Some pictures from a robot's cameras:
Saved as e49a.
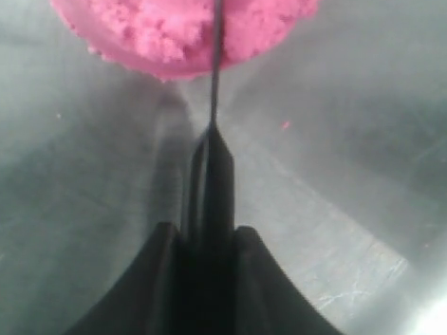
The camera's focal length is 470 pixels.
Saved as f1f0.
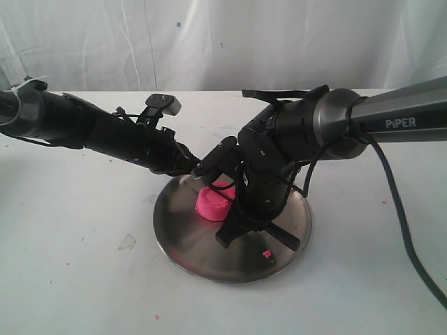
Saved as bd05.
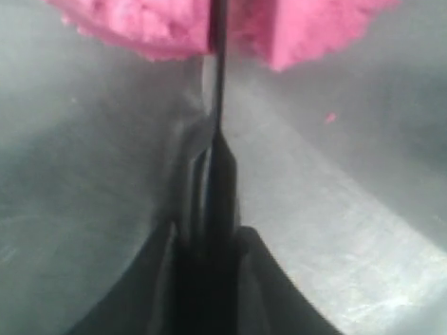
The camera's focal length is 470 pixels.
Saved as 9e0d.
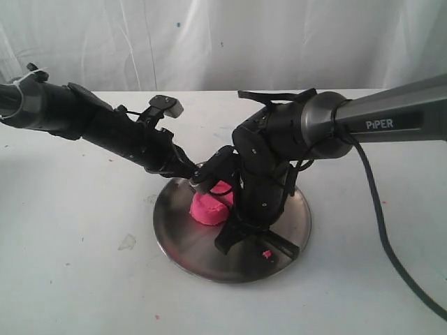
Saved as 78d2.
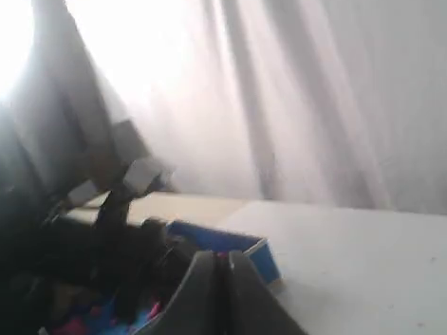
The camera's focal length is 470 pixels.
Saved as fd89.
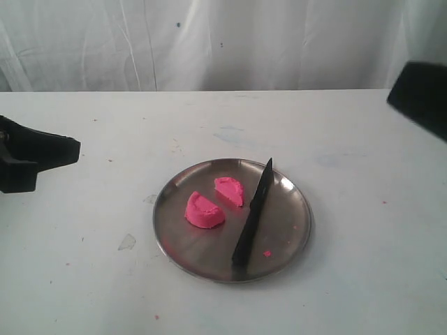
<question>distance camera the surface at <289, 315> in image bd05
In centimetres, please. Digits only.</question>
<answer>8.0</answer>
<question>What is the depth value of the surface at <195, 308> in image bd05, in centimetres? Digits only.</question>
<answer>10.9</answer>
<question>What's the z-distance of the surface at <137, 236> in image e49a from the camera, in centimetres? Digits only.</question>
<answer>12.9</answer>
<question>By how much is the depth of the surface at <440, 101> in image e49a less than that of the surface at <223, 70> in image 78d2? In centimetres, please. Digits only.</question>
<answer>112.7</answer>
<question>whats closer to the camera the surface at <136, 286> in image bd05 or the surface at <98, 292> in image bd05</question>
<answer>surface at <136, 286> in image bd05</answer>
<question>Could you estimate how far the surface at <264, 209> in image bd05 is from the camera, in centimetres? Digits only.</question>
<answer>12.4</answer>
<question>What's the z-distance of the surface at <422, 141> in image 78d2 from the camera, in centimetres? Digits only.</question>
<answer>91.1</answer>
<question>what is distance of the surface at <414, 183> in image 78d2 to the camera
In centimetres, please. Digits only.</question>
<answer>96.2</answer>
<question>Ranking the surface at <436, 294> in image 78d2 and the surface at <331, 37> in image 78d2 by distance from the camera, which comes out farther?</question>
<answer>surface at <331, 37> in image 78d2</answer>
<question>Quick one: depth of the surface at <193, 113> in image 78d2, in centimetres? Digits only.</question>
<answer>147.9</answer>
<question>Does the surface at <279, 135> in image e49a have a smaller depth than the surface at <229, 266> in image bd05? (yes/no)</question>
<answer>No</answer>
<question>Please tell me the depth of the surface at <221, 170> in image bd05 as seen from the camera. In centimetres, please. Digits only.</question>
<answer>10.8</answer>
